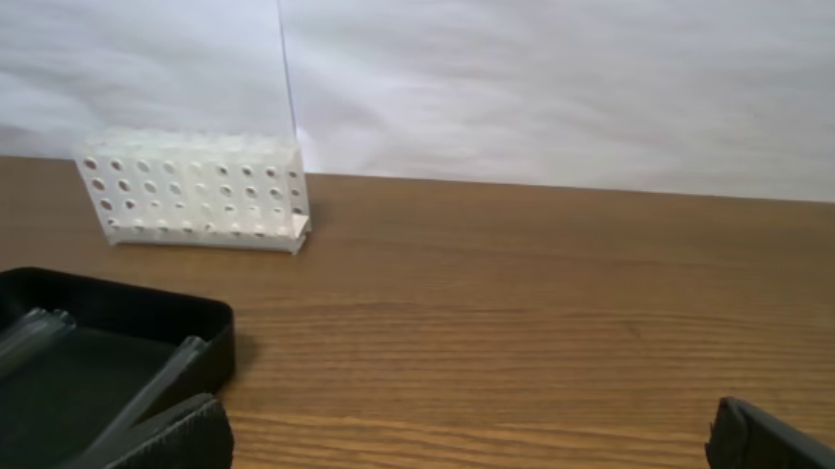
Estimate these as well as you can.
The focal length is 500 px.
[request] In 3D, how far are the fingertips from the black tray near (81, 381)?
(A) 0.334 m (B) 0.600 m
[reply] A
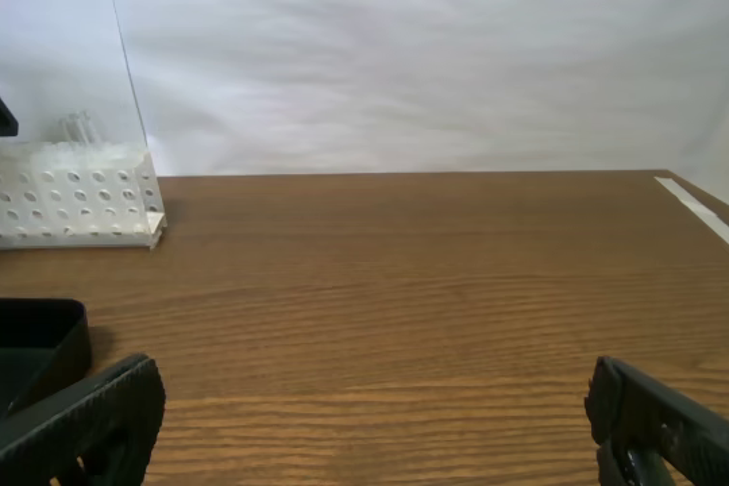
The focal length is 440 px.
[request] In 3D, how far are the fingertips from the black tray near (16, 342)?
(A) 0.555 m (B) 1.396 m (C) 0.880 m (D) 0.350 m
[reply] D
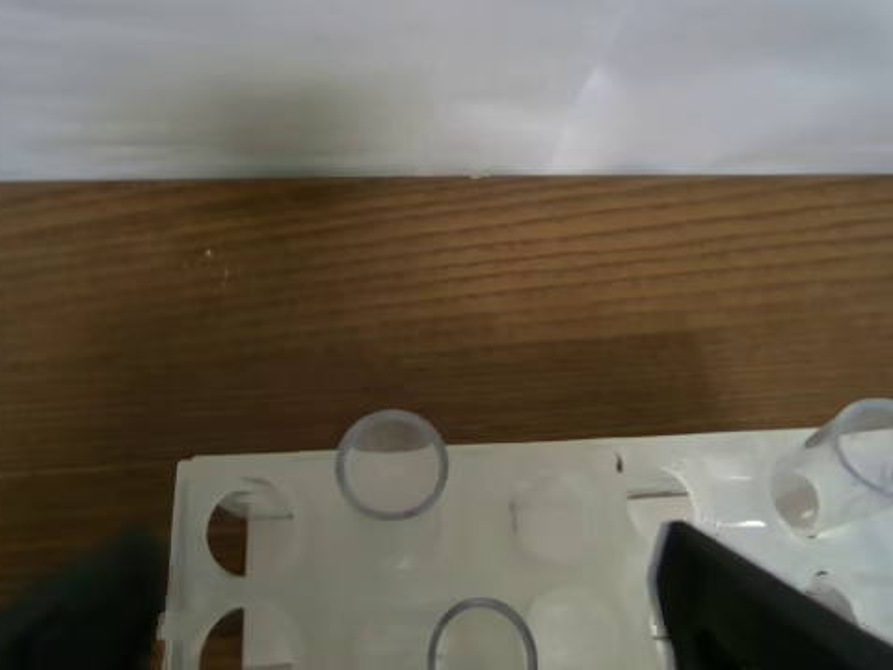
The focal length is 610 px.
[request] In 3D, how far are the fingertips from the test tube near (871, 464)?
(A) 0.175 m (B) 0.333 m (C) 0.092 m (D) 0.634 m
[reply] C
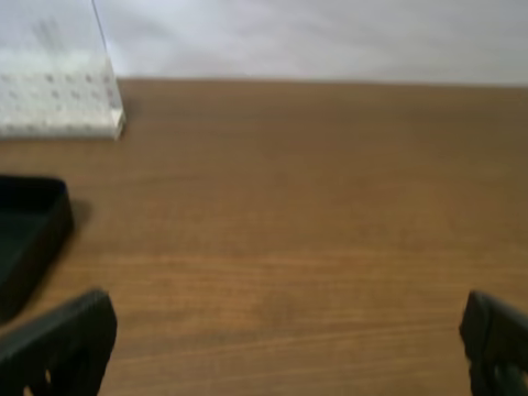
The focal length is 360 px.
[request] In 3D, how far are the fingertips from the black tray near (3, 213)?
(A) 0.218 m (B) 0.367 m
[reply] B
